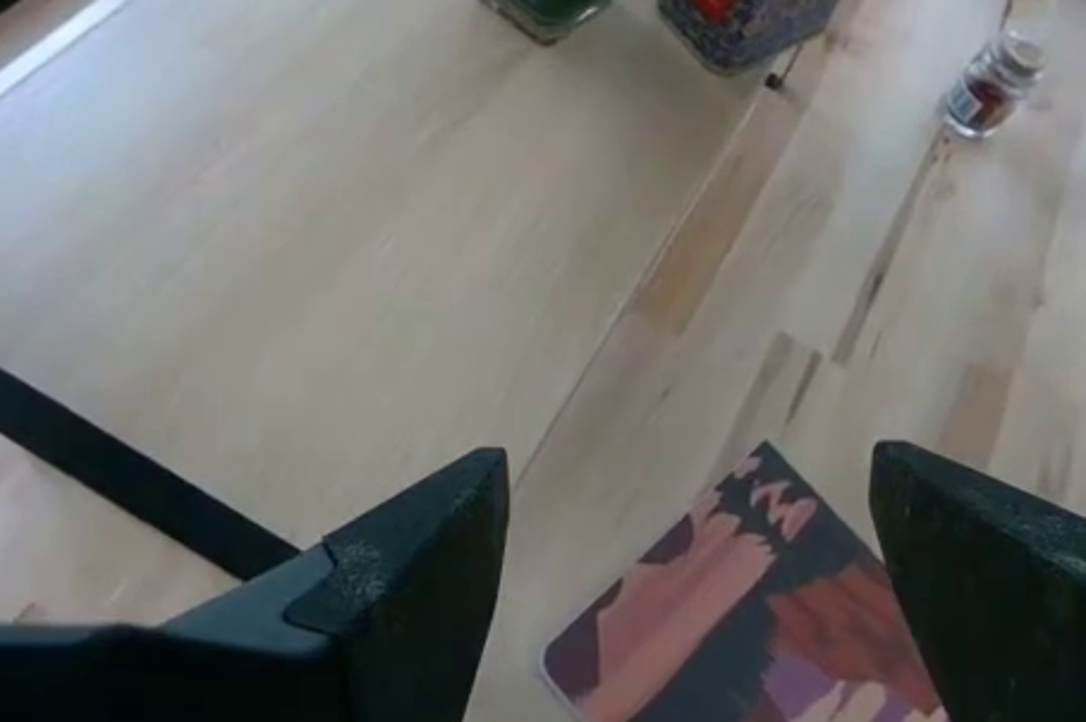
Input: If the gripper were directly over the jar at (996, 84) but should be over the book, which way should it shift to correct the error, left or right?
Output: left
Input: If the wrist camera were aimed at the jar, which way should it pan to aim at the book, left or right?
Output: left
